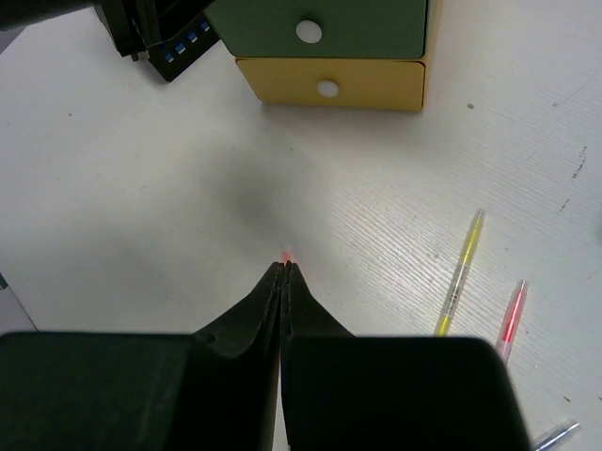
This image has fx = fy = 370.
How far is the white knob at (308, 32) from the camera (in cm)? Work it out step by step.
Physical size ≈ 2.1 cm
Endpoints: (296, 32), (321, 32)
Apparent size = 321 - 296 = 25 px
Distance = focal length × physical size / apparent size = 370 × 2.1 / 25 = 31.1 cm
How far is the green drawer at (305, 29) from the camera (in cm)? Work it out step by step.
Physical size ≈ 18.4 cm
Endpoints: (215, 29), (425, 29)
Apparent size = 425 - 215 = 210 px
Distance = focal length × physical size / apparent size = 370 × 18.4 / 210 = 32.4 cm
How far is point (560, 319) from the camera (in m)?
0.287
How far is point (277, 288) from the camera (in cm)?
11.2
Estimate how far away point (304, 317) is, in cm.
8.9
